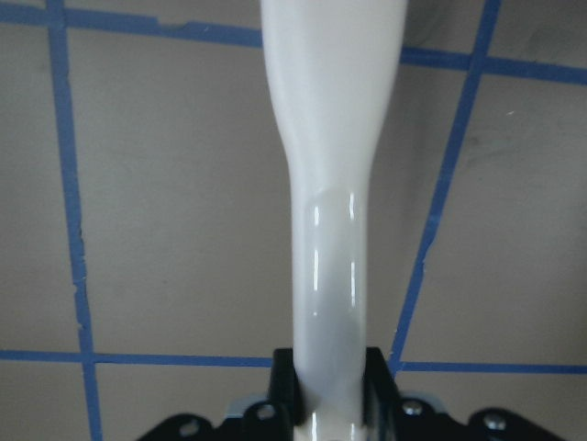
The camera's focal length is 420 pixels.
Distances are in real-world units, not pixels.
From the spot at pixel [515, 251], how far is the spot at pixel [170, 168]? approx. 25.9 cm
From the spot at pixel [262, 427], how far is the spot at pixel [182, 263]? approx. 21.1 cm
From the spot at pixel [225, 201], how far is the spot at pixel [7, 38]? approx. 15.2 cm
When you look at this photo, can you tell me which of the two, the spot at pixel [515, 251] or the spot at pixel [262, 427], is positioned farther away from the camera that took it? the spot at pixel [515, 251]
